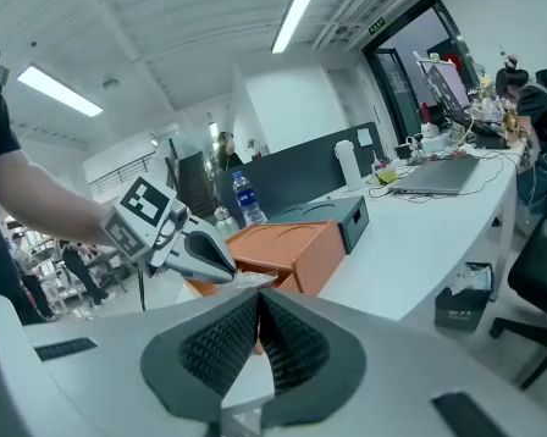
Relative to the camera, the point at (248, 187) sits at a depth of 0.58 metres.
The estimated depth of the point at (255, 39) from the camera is 1.83 metres.
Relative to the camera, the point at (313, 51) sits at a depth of 2.31 metres.
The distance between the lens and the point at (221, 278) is 0.25 metres.
